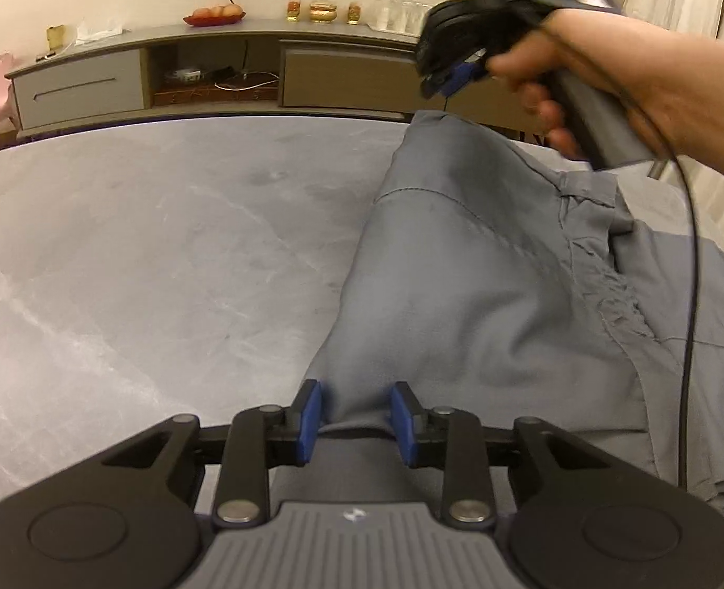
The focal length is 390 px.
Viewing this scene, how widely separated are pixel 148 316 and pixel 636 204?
568 mm

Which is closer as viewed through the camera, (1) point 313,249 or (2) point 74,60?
(1) point 313,249

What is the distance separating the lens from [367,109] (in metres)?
1.24

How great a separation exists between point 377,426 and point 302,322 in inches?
3.46

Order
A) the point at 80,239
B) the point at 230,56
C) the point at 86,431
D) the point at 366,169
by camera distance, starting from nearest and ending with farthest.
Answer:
the point at 86,431
the point at 80,239
the point at 366,169
the point at 230,56

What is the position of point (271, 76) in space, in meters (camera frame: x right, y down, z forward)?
(-0.331, -0.814, 1.278)

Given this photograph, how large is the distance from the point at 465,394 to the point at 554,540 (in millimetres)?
107

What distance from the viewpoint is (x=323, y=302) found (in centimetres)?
22.8

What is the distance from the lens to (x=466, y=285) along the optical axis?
17.9cm

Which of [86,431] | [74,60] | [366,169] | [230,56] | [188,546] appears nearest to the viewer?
[188,546]

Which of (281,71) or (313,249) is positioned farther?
(281,71)

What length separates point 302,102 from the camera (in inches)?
46.77

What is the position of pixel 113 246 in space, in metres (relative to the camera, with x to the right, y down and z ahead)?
(-0.175, -0.036, 0.237)

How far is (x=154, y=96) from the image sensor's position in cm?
113.9

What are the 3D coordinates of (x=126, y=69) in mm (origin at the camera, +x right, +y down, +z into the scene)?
(-806, -793, 1022)

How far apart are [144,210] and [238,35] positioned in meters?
1.15

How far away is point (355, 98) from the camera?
1.20m

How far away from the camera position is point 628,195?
0.45 meters

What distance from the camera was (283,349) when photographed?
20.1 centimetres

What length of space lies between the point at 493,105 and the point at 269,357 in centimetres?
139.0

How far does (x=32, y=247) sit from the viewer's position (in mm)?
225

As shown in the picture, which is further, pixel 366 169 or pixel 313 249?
pixel 366 169

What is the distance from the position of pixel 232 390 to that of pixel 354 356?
69 millimetres
